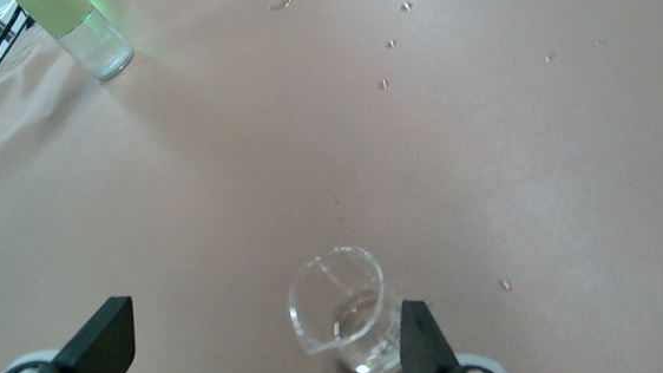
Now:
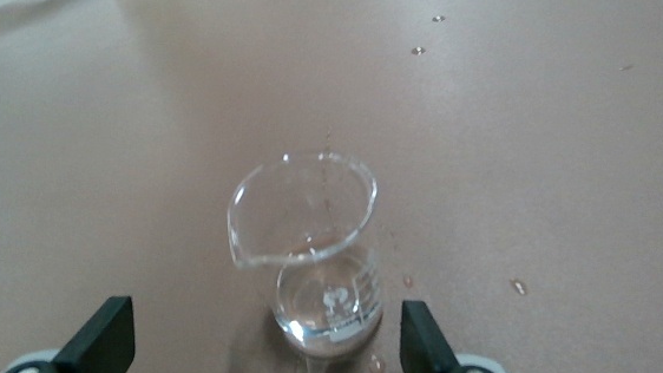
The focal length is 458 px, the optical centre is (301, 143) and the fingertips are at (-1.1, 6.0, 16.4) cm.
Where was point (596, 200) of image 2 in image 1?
[550, 196]
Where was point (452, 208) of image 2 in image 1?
[444, 232]
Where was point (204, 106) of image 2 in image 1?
[228, 187]
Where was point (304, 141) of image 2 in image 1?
[317, 198]
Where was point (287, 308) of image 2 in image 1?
[351, 359]
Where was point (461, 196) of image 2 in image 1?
[448, 219]
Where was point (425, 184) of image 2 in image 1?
[419, 215]
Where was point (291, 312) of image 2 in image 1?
[355, 360]
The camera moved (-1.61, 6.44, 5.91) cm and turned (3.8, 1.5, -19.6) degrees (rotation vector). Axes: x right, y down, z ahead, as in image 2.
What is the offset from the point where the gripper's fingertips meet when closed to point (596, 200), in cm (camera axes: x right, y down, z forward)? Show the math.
In image 1: (550, 196)
Lens distortion: small
Without the rotation = (550, 196) rotated by (-3.8, -1.5, 19.6) degrees = (501, 305)
Shift in y = 305 − 200 = 105 px
Pixels from centre = 305 − 143 = 162 px
Depth = (focal length × move down − pixels from centre × move ahead) / shift = (458 × 6.44 − 162 × 5.91) / 105 = (2949.52 − 957.42) / 105 = 1992.1 / 105 = 19.0 cm
Right of the camera ≈ 12.4 cm
Down from the camera ≈ 2.4 cm
Offset = (right, down, depth) − fingertips = (12.4, 2.4, 19.0) − (-1.1, 6.0, 16.4) = (13.5, -3.6, 2.6) cm
Between the fingers? no
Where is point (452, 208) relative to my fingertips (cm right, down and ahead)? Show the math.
In image 1: (444, 232)
Lens distortion: small
Without the rotation = (444, 232) rotated by (-3.8, -1.5, 19.6) degrees = (390, 304)
Shift in y = 304 − 208 = 96 px
Pixels from centre = 304 − 143 = 161 px
Depth = (focal length × move down − pixels from centre × move ahead) / shift = (458 × 6.44 − 161 × 5.91) / 96 = (2949.52 − 951.51) / 96 = 1998.01 / 96 = 20.8 cm
Right of the camera = (x − centre x) × depth / focal length = (452 − 301) × 20.8 / 458 = 6.9 cm
Down from the camera = (y − centre y) × depth / focal length = (208 − 143) × 20.8 / 458 = 3.0 cm
Offset = (right, down, depth) − fingertips = (6.9, 3.0, 20.8) − (-1.1, 6.0, 16.4) = (8.0, -3.0, 4.4) cm
Between the fingers? no
